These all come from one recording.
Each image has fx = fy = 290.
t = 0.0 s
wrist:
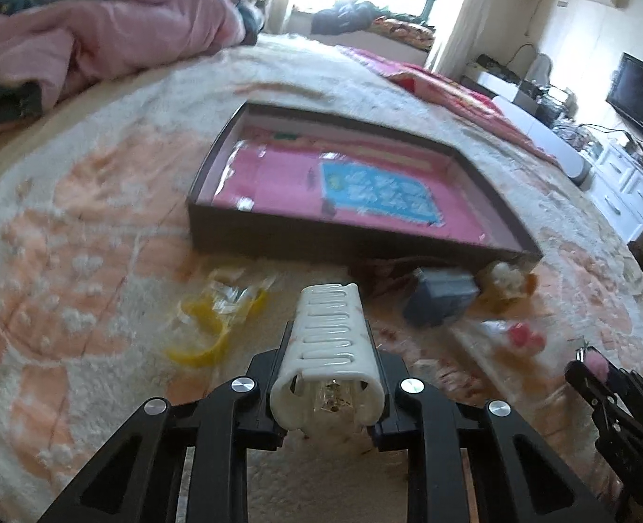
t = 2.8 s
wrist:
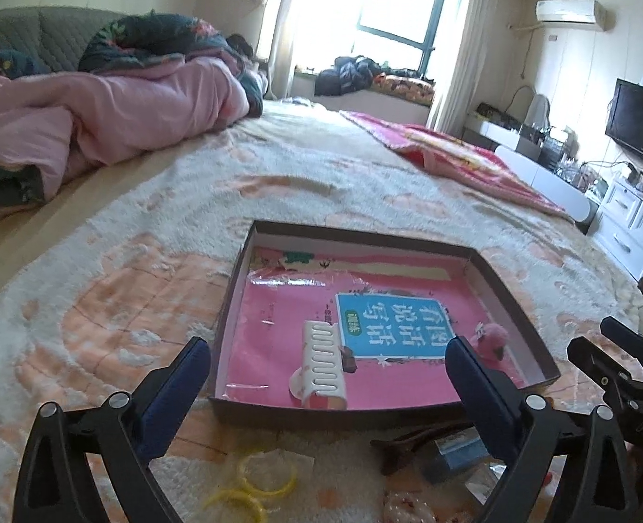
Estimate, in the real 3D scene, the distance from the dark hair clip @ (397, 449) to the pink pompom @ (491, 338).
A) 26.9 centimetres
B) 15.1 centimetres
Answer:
B
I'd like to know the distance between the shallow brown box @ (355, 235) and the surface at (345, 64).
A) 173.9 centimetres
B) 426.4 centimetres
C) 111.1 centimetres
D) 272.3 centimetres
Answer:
D
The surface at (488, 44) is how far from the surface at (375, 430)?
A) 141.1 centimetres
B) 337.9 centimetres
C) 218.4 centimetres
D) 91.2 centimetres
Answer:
B
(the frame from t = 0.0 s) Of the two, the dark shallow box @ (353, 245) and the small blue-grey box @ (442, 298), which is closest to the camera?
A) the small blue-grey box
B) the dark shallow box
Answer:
A
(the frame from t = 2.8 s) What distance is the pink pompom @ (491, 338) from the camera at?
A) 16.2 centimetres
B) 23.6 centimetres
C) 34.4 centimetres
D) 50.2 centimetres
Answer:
B
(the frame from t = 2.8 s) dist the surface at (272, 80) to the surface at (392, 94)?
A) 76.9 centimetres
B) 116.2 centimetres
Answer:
B
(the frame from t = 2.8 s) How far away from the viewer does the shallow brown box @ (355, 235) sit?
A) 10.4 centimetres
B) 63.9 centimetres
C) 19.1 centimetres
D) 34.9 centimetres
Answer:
D
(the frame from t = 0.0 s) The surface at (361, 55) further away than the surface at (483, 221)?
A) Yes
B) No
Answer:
A
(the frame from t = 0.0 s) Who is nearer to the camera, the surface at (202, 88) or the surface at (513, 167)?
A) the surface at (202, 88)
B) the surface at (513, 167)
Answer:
A
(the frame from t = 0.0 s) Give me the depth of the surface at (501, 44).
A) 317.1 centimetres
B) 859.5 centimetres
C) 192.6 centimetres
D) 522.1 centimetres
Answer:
C
